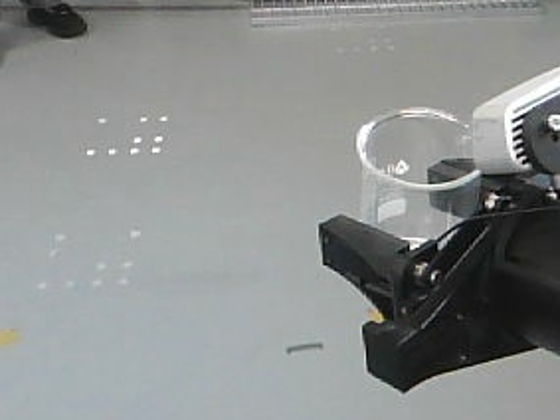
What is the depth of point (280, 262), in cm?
205.5
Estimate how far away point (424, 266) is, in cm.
36.8
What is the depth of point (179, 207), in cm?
226.2
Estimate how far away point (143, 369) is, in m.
1.85
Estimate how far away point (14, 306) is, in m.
1.96
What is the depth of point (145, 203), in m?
2.28
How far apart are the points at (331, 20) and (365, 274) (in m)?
2.85
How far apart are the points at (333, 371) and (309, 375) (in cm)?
4.5
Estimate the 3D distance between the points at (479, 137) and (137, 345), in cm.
171.2
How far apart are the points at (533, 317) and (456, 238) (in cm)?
4.1
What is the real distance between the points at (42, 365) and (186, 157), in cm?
72.3
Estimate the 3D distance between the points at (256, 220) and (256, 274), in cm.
17.6
